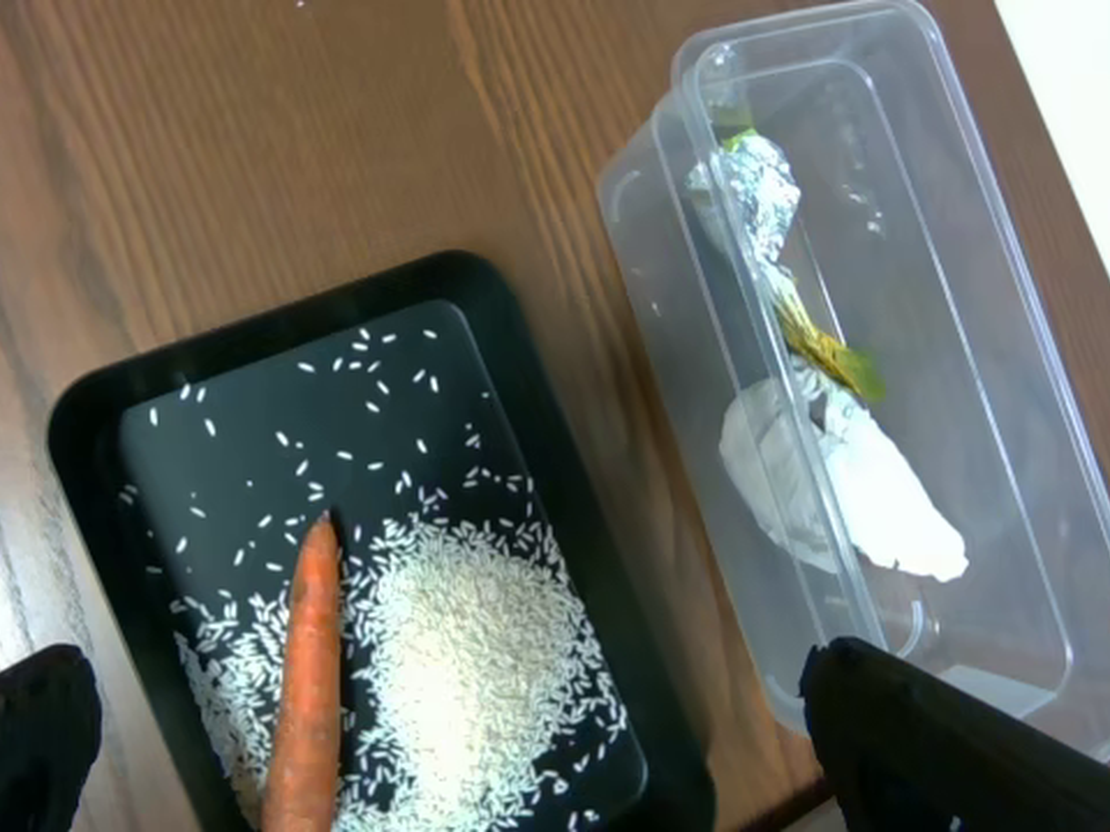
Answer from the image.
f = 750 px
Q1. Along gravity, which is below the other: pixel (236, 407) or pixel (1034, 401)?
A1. Pixel (236, 407)

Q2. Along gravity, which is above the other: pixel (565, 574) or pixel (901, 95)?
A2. Pixel (901, 95)

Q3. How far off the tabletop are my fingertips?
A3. 0.23 meters

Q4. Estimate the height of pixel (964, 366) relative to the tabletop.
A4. 0.06 meters

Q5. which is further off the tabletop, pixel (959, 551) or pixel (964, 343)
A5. Pixel (964, 343)

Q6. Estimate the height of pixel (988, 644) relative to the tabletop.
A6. 0.03 meters

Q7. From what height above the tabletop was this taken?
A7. 0.33 meters

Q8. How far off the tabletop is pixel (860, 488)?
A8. 0.04 meters

